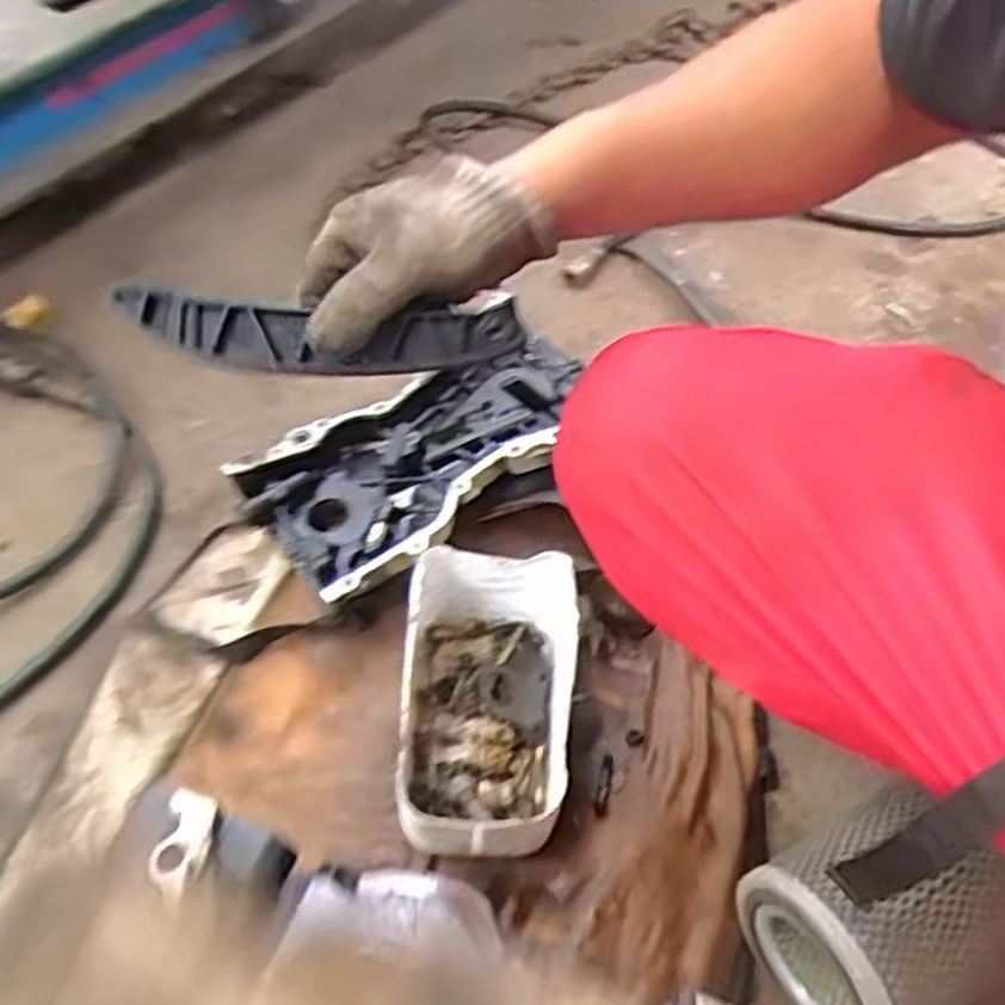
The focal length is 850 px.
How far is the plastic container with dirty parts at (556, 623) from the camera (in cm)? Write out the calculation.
Edges: (496, 555), (476, 857)
True span ≈ 22.8 cm
Span in the image = √((496 - 476)² + (857 - 555)²) = 303 px
Distance = focal length × true span / span in the image = 850 × 22.8 / 303 = 64.0 cm
